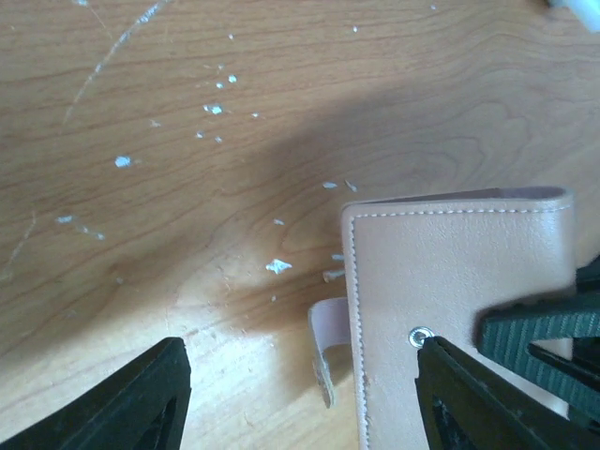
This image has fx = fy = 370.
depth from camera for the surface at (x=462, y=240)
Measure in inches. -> 4.7
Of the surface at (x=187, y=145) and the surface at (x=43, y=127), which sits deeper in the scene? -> surface at (x=187, y=145)
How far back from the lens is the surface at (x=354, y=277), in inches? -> 5.1
